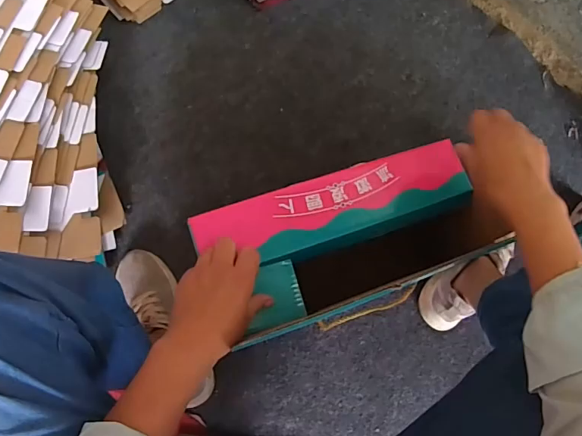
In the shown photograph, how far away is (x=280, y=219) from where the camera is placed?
19.54 inches

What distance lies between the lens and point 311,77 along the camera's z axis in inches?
33.03

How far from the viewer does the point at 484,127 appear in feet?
1.34

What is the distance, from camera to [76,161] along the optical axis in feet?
2.14

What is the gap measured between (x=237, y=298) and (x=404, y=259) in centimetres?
43.9

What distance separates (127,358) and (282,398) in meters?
0.31

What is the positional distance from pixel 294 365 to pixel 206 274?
34.8cm

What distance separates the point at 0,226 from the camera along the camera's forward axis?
1.767 feet

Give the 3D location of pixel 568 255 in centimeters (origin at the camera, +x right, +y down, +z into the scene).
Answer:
(21.7, 2.7, 31.5)

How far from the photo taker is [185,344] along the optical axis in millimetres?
371

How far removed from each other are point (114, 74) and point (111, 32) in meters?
0.10

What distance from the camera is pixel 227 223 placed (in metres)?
0.49

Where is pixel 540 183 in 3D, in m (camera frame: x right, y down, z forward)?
(0.208, -0.030, 0.347)

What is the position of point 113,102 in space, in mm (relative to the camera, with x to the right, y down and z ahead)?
(-319, -214, 791)

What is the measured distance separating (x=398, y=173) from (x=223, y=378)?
1.332 feet

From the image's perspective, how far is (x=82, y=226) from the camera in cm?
63.4

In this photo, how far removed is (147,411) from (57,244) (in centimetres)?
38.0

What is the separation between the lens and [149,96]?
794 millimetres
